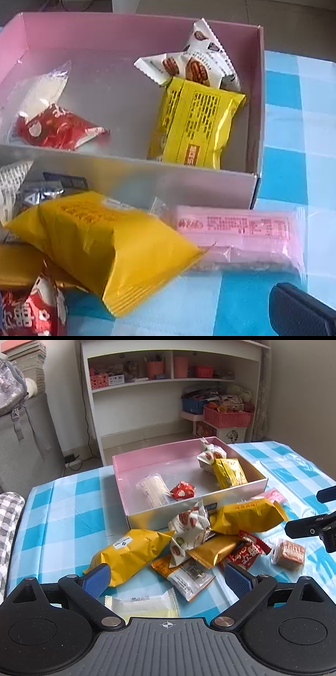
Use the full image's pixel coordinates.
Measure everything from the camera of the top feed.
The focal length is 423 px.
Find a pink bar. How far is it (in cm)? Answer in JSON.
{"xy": [238, 238], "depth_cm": 23.8}
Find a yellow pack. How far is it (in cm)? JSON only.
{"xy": [196, 122], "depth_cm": 28.2}
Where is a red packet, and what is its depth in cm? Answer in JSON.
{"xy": [32, 314], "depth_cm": 20.6}
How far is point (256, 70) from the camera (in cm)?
33.9
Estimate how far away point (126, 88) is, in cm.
37.5
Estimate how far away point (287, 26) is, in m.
1.097
